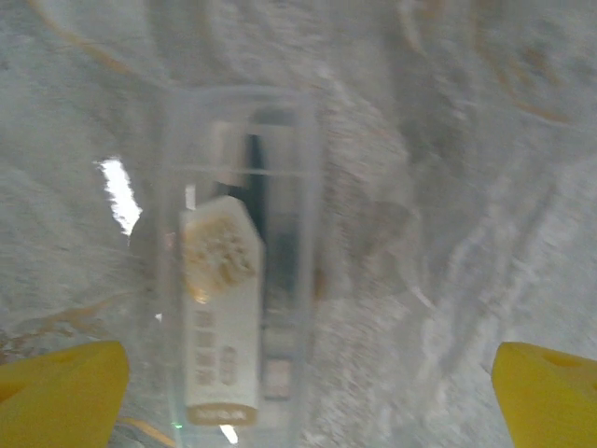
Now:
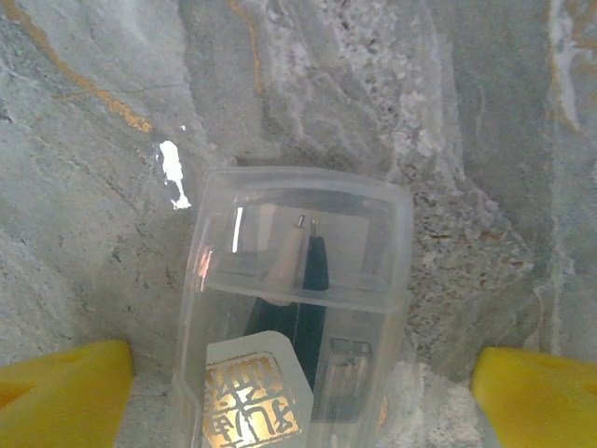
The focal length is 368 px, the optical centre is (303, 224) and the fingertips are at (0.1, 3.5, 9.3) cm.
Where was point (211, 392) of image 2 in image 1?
[186, 250]
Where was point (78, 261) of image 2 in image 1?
[71, 182]
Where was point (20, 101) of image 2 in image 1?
[18, 54]
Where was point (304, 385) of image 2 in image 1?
[257, 236]
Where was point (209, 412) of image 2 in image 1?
[186, 267]
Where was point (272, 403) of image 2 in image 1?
[234, 253]
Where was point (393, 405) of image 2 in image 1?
[327, 275]
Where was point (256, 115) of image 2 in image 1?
[203, 56]
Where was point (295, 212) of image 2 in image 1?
[237, 119]
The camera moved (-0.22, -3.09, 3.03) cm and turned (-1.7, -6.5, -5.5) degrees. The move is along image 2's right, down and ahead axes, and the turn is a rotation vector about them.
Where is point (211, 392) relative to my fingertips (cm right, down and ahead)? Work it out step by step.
Match in image 1: (186, 250)
Lens distortion: small
Corrected for the turn = (186, 250) rotated by (1.7, 6.5, 5.5) degrees = (229, 229)
Parallax in y = 229 - 392 = -163 px
Pixels from centre = 229 - 224 = 5 px
Depth = (focal length × move down - pixels from centre × move ahead) / parallax = (368 × (-3.09) - 5 × 3.03) / (-163) = (-1137.12 - 15.15) / (-163) = -1152.27 / (-163) = 7.1 cm
Right of the camera = (x - centre x) × depth / focal length = (211 - 303) × 7.1 / 368 = -1.8 cm
Down from the camera = (y - centre y) × depth / focal length = (392 - 224) × 7.1 / 368 = 3.2 cm
From the fingertips = (right, down, depth) - fingertips = (-1.8, 3.2, 7.1) - (0.1, 3.5, 9.3) = (-1.9, -0.3, -2.2) cm
Is that point where the fingertips would close? maybe
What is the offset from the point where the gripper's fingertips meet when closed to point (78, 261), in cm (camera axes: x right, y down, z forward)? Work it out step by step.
Match in image 1: (71, 182)
Lens distortion: small
Corrected for the turn = (71, 182) rotated by (1.7, 6.5, 5.5) degrees = (130, 155)
Parallax in y = 155 - 261 = -106 px
Pixels from centre = 155 - 224 = -69 px
Depth = (focal length × move down - pixels from centre × move ahead) / parallax = (368 × (-3.09) - (-69) × 3.03) / (-106) = (-1137.12 - (-209.07)) / (-106) = -928.05 / (-106) = 8.8 cm
Right of the camera = (x - centre x) × depth / focal length = (78 - 303) × 8.8 / 368 = -5.4 cm
Down from the camera = (y - centre y) × depth / focal length = (261 - 224) × 8.8 / 368 = 0.9 cm
From the fingertips = (right, down, depth) - fingertips = (-5.4, 0.9, 8.8) - (0.1, 3.5, 9.3) = (-5.5, -2.6, -0.5) cm
Is that point where the fingertips would close? no
